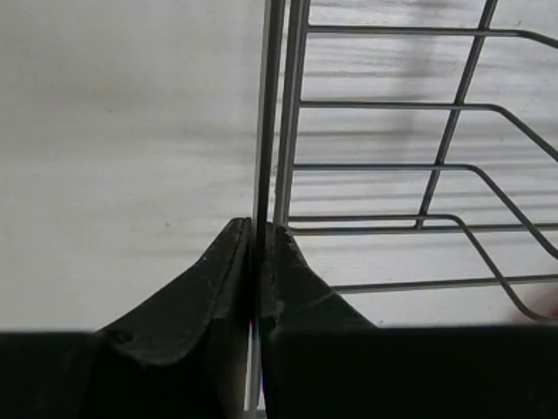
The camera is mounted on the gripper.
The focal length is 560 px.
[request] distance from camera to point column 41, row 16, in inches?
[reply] About 7.5 in from the camera.
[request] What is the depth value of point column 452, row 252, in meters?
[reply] Approximately 0.316 m.
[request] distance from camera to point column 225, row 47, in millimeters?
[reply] Roughly 207 mm.
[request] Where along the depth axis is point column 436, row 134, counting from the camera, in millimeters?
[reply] The depth is 250 mm.
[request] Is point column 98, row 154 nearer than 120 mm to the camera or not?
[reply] no
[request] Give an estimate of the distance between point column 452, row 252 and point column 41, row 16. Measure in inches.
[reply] 9.4 in or so.
